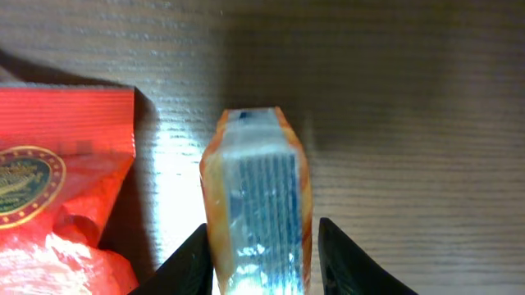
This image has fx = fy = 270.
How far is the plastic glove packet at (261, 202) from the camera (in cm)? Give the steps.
Physical size ~ 2.9 cm
Endpoints: (205, 209), (311, 196)
Apparent size = sqrt((311 - 205)**2 + (209 - 196)**2) = 107 px
Distance = focal length * physical size / apparent size = 270 * 2.9 / 107 = 7.3 cm
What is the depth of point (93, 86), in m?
0.104
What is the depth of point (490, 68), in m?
0.116
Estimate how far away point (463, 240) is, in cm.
14.6
